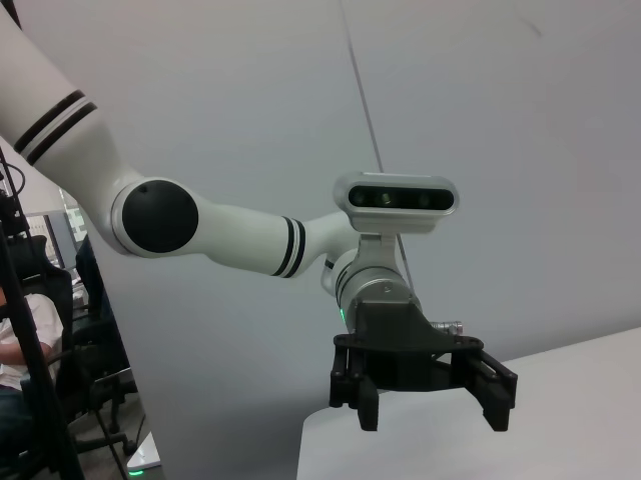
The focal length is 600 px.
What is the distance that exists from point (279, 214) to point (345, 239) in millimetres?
255

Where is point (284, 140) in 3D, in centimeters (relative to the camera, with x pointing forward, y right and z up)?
(80.2, -5.6, 13.4)

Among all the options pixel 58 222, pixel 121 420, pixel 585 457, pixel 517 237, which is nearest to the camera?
pixel 585 457

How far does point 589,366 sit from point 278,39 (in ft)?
1.855

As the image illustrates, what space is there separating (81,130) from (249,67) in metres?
0.380

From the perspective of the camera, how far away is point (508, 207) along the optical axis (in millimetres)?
823

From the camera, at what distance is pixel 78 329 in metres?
2.664

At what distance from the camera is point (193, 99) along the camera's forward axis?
79.1cm

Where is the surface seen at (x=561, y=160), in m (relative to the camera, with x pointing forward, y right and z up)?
(0.816, 0.312, 0.108)

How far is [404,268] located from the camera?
0.830 metres

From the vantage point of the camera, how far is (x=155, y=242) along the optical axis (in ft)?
1.511

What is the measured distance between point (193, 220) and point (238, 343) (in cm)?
40.0

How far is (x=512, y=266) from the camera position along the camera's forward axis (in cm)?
83.4

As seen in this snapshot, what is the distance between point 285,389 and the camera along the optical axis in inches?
33.41

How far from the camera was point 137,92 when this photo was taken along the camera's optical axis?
30.99 inches

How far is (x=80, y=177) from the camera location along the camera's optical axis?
454 millimetres

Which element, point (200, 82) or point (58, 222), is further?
point (58, 222)

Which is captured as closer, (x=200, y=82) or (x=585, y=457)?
(x=585, y=457)

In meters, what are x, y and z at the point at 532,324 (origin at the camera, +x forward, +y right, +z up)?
(0.846, 0.284, -0.115)

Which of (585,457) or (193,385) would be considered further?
(193,385)

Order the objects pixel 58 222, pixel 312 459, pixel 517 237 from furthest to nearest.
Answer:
pixel 58 222
pixel 517 237
pixel 312 459

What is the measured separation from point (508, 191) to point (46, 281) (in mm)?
1884

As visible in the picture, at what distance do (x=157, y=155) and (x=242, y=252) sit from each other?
34.9cm
